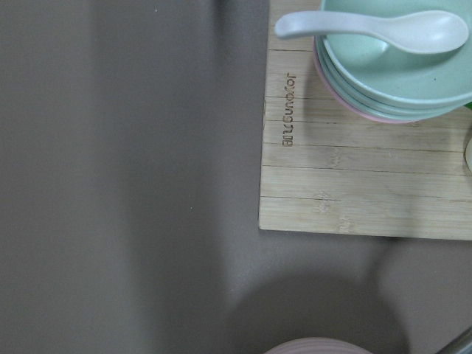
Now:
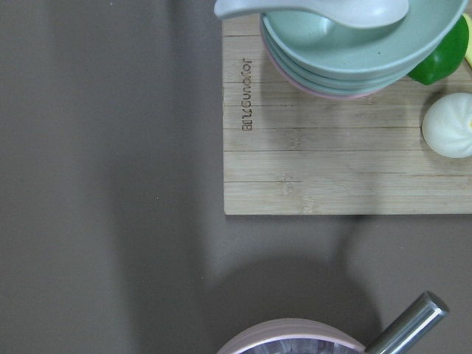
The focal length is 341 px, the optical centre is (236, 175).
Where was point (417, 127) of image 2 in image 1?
[461, 152]
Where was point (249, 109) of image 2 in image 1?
[290, 125]
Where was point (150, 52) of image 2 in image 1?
[193, 61]
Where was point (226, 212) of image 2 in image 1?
[260, 227]
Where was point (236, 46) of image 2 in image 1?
[281, 61]
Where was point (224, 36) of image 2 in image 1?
[270, 49]
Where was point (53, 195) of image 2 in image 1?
[87, 199]
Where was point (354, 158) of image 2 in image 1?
[394, 180]
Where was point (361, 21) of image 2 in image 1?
[419, 46]
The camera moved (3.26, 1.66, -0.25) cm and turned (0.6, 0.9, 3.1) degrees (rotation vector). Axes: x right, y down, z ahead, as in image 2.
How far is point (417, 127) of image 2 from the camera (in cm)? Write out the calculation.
Same point in image 1: (461, 152)
Lens distortion: small
Corrected for the turn = (461, 152) rotated by (-0.6, -0.9, -3.1) degrees = (452, 144)
Parallax in x = 452 - 417 = 35 px
Pixels from centre = 452 - 236 = 216 px
Depth = (focal length × move right - pixels from centre × move ahead) / parallax = (341 × 3.26 - 216 × (-0.25)) / 35 = (1111.66 - (-54)) / 35 = 1165.66 / 35 = 33.3 cm
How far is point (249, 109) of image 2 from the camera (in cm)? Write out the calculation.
Same point in image 1: (290, 125)
Lens distortion: small
Corrected for the turn = (290, 125) rotated by (-0.6, -0.9, -3.1) degrees = (282, 126)
Parallax in x = 282 - 249 = 33 px
Pixels from centre = 282 - 236 = 46 px
Depth = (focal length × move right - pixels from centre × move ahead) / parallax = (341 × 3.26 - 46 × (-0.25)) / 33 = (1111.66 - (-11.5)) / 33 = 1123.16 / 33 = 34.0 cm
